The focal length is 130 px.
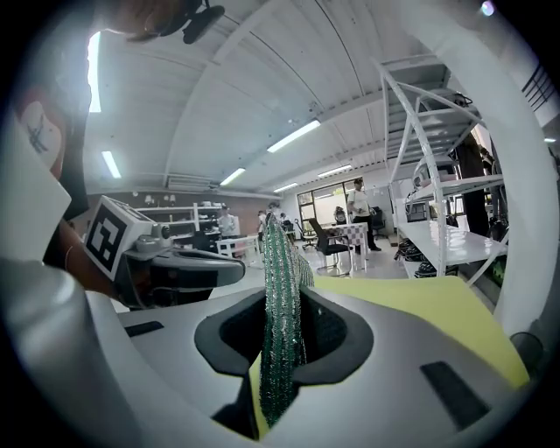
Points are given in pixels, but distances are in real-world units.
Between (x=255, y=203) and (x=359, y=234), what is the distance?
4.04 m

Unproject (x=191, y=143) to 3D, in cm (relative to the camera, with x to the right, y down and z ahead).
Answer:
(-199.9, -167.8, 218.5)

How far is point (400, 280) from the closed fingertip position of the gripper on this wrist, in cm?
54.5

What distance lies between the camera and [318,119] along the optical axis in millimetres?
2081

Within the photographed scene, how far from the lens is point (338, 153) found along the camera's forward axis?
12.206ft

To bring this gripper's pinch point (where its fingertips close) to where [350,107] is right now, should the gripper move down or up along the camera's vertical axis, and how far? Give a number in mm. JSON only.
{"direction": "up", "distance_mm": 2018}

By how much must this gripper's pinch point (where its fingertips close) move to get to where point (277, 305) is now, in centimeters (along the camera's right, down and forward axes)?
(0.2, 0.0, -3.2)

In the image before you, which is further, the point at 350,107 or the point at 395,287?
the point at 350,107

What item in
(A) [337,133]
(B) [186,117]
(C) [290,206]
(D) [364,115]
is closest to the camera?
(B) [186,117]

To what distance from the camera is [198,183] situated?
3.75 meters

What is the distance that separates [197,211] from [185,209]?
0.36 meters

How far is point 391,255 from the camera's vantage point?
225.4 cm

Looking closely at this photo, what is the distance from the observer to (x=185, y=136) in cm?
194.4

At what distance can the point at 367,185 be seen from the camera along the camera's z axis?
14.953 feet

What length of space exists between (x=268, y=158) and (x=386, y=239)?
4.46 metres

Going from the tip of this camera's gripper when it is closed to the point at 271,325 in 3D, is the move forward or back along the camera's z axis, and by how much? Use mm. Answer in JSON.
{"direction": "back", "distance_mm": 34}

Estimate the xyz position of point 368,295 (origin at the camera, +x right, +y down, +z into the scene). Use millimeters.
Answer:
(279, 246, 369)

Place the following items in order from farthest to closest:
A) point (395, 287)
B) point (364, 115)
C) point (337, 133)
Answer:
point (337, 133) > point (364, 115) > point (395, 287)

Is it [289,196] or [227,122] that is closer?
[227,122]

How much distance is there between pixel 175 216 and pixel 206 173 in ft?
5.34

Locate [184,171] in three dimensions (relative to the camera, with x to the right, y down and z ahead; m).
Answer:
(-2.944, -1.489, 3.127)

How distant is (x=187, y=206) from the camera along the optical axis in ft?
11.77

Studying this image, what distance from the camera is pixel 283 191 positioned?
492.9cm

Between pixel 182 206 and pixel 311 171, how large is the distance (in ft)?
14.19

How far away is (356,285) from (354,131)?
3.57 meters

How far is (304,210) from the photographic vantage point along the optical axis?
464.3 cm

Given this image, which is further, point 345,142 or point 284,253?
point 345,142
